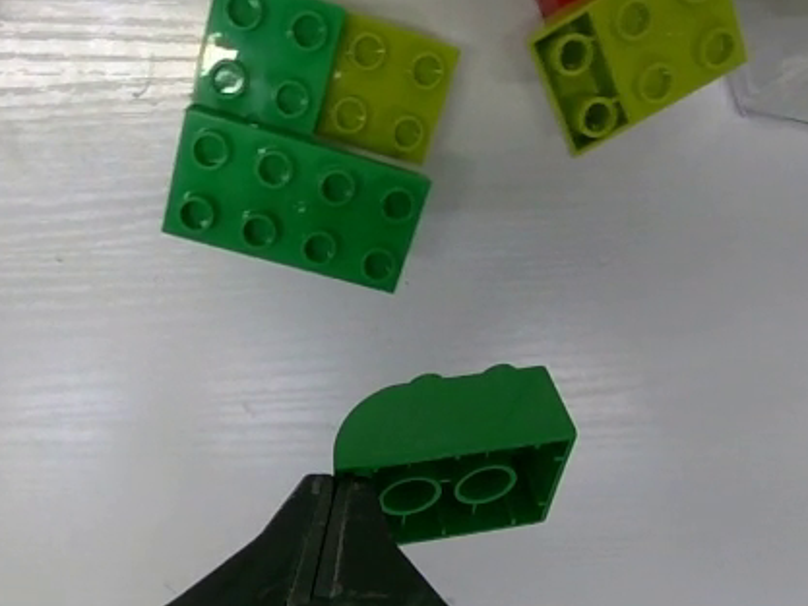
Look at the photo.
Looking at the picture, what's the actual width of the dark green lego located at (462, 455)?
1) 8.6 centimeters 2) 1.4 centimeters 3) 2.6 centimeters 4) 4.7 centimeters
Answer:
4)
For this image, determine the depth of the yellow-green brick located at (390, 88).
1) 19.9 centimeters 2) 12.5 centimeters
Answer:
1)
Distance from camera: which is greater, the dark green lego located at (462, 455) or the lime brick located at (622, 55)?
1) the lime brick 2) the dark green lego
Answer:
1)
